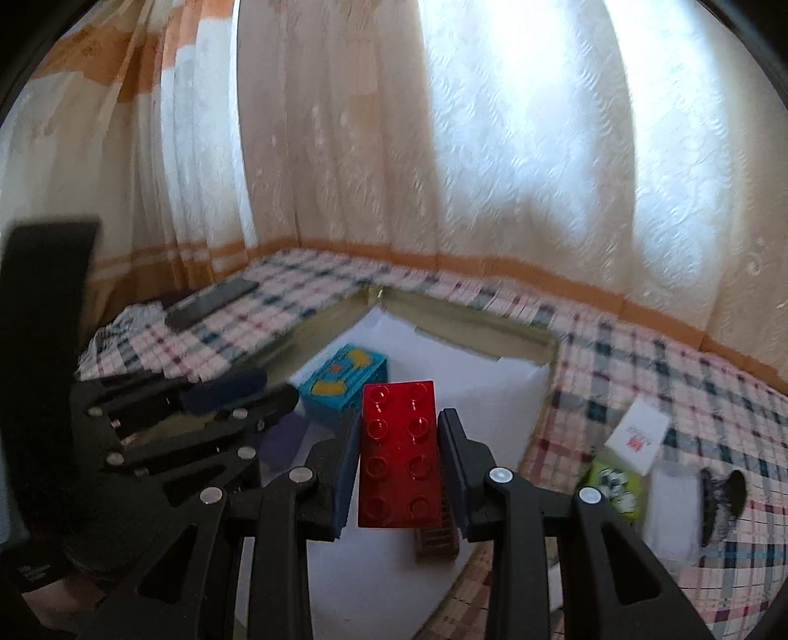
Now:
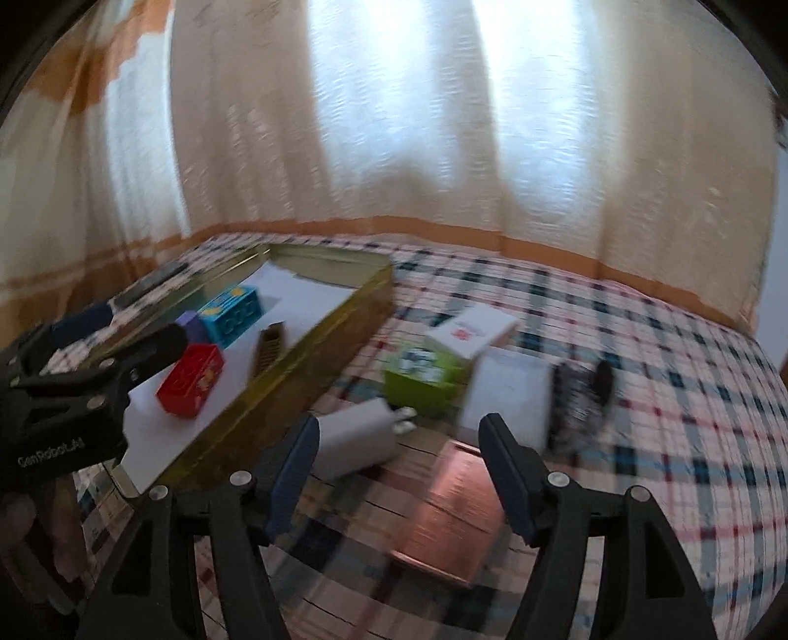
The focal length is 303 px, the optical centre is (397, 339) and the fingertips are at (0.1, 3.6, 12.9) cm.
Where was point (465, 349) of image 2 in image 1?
[641, 463]
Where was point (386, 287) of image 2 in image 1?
[552, 374]
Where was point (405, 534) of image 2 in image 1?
out of view
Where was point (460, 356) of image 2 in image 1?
[639, 473]
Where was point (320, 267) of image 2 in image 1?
[452, 326]
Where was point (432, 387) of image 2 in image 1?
[628, 518]
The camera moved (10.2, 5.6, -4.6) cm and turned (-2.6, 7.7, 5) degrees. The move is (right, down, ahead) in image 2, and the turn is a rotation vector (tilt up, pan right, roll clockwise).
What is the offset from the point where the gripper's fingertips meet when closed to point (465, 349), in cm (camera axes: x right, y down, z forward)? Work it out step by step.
Same point in image 1: (641, 463)
Lens distortion: too large to triangulate
Estimated depth ≈ 21.1 cm
Right of the camera = (x - centre x) · depth / focal length = (465 - 397) · 21.1 / 303 = 4.7 cm
Down from the camera = (y - centre y) · depth / focal length = (349 - 339) · 21.1 / 303 = 0.7 cm
Offset = (right, down, depth) - fingertips = (4.7, 0.7, 21.1) - (0.1, 3.6, 12.9) = (4.6, -2.9, 8.2) cm
Between the fingers? no
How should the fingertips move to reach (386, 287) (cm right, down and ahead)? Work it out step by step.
Same point in image 1: (552, 374)
Lens distortion: too large to triangulate
Estimated depth ≈ 27.5 cm
Right of the camera = (x - centre x) · depth / focal length = (386 - 397) · 27.5 / 303 = -1.0 cm
Down from the camera = (y - centre y) · depth / focal length = (287 - 339) · 27.5 / 303 = -4.7 cm
Offset = (right, down, depth) - fingertips = (-1.0, -4.7, 27.5) - (0.1, 3.6, 12.9) = (-1.1, -8.3, 14.6) cm
Between the fingers? no
